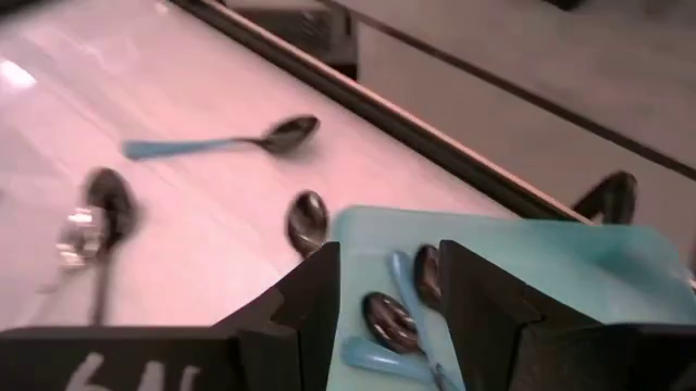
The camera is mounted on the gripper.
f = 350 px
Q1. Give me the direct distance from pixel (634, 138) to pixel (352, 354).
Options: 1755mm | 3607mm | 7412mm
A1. 1755mm

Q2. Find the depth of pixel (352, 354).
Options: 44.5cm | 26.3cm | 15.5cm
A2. 26.3cm

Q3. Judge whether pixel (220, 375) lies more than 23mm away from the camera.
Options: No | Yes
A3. Yes

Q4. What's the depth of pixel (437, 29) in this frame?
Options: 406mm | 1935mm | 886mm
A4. 1935mm

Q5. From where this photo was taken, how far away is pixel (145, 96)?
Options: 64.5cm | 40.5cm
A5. 40.5cm

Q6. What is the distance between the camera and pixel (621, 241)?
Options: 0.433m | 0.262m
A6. 0.262m

